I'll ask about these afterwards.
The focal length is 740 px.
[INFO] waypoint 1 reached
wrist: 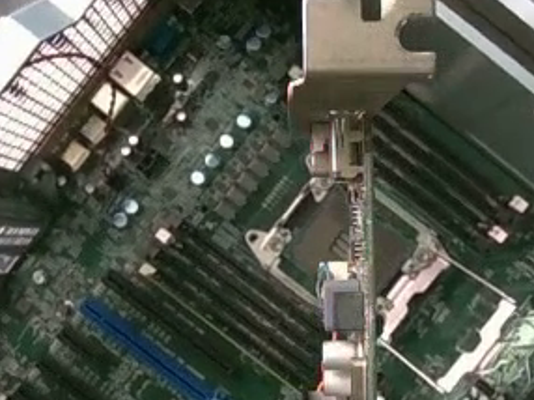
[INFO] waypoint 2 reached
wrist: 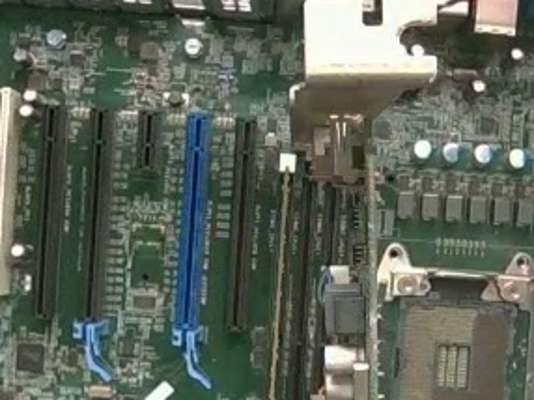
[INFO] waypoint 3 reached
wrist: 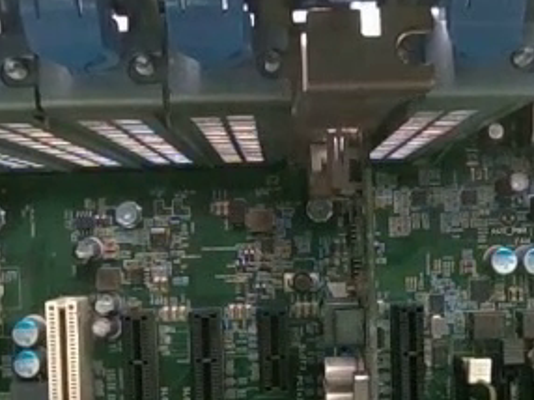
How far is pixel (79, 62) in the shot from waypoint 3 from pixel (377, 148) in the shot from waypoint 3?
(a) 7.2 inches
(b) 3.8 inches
(b)
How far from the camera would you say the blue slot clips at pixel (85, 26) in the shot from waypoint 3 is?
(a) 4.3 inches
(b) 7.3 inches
(a)
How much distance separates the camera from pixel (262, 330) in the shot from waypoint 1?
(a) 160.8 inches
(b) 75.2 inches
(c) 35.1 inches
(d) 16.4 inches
(d)
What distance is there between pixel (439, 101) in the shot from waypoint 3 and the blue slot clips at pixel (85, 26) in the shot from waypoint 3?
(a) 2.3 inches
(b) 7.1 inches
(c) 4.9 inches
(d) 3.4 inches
(a)
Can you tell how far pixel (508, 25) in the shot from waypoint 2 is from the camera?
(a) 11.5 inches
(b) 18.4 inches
(a)
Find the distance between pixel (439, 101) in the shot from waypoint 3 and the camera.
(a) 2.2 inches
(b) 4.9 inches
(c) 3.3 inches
(b)
